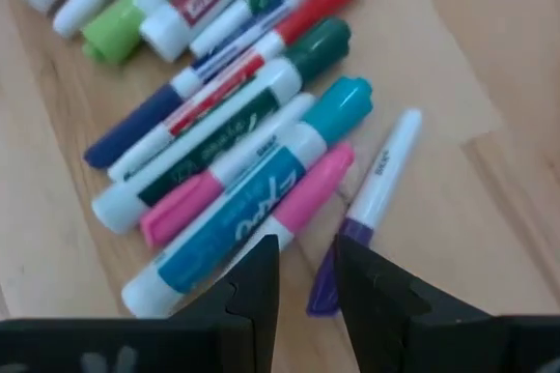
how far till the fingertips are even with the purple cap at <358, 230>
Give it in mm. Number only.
14
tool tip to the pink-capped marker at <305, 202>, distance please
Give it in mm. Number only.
21
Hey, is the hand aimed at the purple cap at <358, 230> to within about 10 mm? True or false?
false
